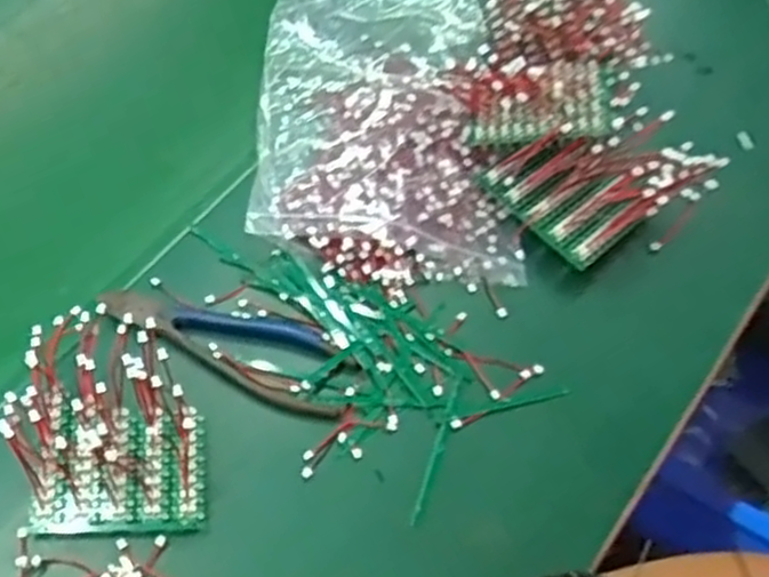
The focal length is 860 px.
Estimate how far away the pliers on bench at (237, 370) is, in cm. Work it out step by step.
Edges: (109, 291), (341, 417)
Actual span ≈ 14.8 cm
Span in the image = √((341 − 109)² + (417 − 291)²) = 264 px
Depth = focal length × actual span ÷ span in the image = 860 × 14.8 ÷ 264 = 48.2 cm
